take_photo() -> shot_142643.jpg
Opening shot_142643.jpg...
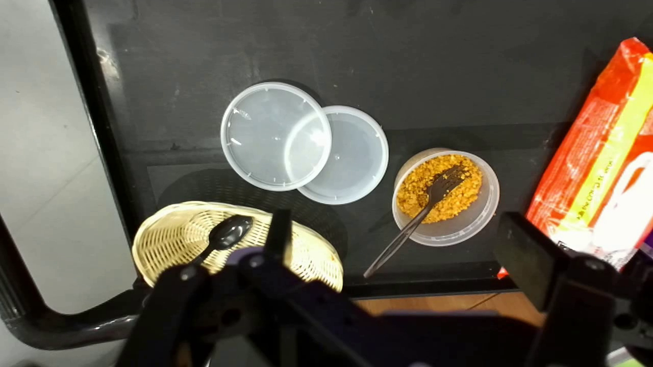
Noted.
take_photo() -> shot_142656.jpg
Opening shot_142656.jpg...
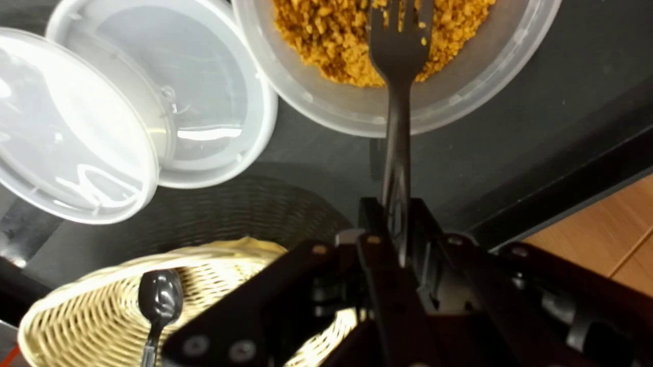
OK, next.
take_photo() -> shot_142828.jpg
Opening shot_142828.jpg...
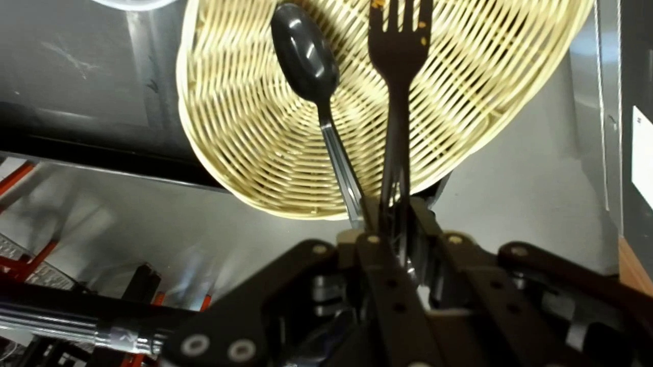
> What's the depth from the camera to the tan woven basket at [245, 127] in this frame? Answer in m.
I'd say 0.249 metres.
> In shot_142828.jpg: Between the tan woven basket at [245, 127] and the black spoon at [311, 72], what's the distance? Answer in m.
About 0.059 metres apart.
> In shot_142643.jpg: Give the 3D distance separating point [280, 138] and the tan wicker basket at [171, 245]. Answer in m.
0.188 metres
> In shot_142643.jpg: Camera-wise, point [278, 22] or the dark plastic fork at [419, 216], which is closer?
Point [278, 22] is the nearer one.
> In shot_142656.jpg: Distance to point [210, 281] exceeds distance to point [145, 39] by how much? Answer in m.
The gap is 0.094 metres.
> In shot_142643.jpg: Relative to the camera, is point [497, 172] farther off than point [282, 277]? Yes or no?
yes
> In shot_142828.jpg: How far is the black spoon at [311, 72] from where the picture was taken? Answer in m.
I'd estimate 0.224 metres.
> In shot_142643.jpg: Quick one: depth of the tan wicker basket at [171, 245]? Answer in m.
Depth: 0.450 metres.
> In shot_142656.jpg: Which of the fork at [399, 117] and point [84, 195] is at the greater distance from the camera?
Farther: point [84, 195]
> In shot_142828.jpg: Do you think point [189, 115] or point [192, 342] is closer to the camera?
That's point [192, 342].
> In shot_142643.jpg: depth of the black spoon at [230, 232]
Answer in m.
Depth: 0.447 metres.
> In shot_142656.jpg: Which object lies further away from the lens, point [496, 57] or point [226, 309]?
I'd go with point [496, 57].
